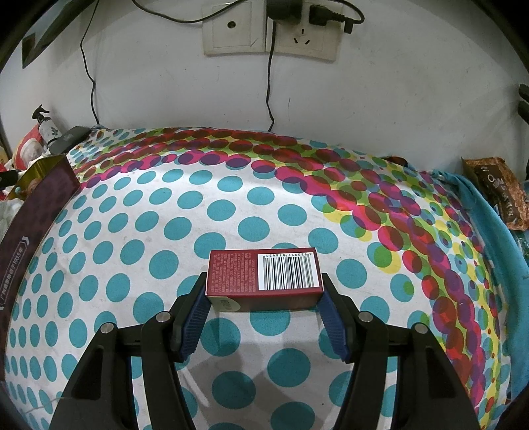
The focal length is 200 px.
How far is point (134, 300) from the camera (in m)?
0.116
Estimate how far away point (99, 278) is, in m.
0.122
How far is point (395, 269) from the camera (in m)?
0.137
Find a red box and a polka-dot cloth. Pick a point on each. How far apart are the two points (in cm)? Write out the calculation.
Red box: at (245, 279), depth ≈ 10.3 cm
Polka-dot cloth: at (164, 197), depth ≈ 18.2 cm
Offset across the image ≈ 10.4 cm
Depth offset = 18.2 - 10.3 = 7.9 cm
Straight-line distance = √(offset across the image² + depth offset²) = √(10.4² + 7.9²) = 13.1 cm
